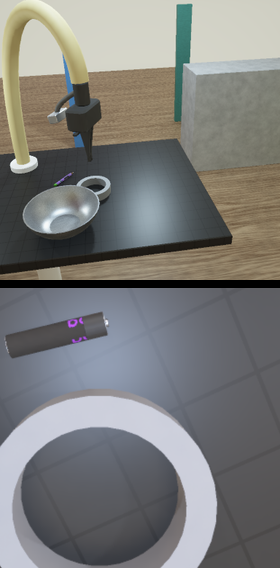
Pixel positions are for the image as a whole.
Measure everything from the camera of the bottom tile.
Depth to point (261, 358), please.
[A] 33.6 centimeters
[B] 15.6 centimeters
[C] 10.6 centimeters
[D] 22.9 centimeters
[D]
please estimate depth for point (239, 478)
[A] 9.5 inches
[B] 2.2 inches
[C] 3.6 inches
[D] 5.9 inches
[A]
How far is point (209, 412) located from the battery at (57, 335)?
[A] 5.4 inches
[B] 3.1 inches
[B]
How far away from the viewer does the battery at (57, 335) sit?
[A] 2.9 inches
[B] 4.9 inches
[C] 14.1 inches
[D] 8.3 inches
[D]
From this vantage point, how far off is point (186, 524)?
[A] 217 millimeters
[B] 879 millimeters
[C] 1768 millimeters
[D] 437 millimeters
[A]
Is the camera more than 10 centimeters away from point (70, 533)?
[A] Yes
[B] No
[A]
